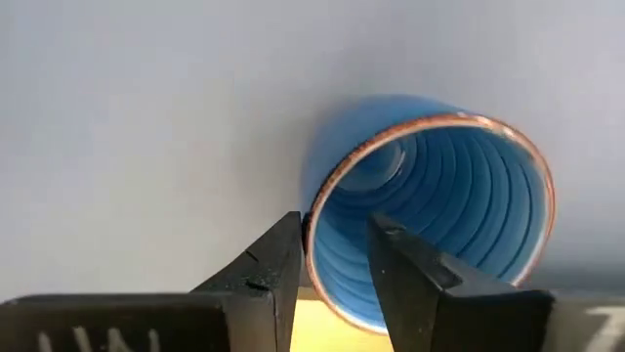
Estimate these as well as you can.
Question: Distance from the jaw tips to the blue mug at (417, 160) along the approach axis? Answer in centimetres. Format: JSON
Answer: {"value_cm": 7.2}

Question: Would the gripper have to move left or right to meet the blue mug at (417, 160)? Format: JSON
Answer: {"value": "right"}

